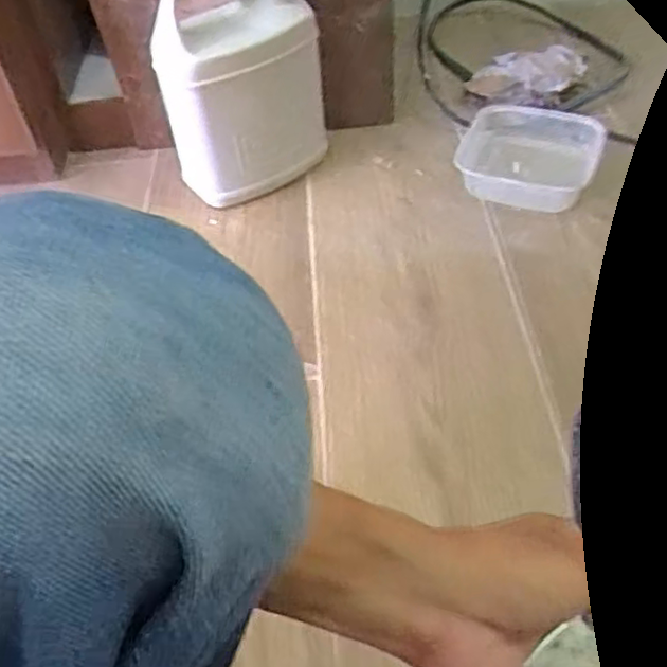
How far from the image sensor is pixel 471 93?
3.437 ft

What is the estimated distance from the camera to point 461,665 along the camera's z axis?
0.277m

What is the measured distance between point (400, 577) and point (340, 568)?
0.024 meters

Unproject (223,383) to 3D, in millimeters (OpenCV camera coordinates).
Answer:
(-22, 10, 144)

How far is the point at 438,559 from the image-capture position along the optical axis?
0.911 feet

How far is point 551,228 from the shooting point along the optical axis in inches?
33.00

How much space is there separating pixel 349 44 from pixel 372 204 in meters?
0.249

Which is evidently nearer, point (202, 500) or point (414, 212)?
point (202, 500)

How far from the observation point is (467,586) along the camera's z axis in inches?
10.76

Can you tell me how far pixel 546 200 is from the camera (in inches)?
34.11

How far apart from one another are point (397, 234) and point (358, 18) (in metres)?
0.325

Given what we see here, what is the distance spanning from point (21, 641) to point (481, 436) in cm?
54.2

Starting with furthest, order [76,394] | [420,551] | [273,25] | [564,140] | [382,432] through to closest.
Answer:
[564,140] → [273,25] → [382,432] → [420,551] → [76,394]

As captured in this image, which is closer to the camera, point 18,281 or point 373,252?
point 18,281

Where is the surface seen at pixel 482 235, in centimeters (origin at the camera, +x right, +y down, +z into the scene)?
(17.5, -11.5, 83.8)

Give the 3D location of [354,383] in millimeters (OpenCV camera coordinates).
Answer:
(20, 48, 686)

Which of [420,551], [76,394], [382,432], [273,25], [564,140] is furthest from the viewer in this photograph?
[564,140]

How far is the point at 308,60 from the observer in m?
0.837

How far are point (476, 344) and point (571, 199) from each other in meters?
0.269

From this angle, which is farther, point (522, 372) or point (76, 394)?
point (522, 372)

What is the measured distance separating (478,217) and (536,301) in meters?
0.164

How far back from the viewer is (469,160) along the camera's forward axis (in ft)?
3.002

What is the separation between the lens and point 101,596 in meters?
0.135
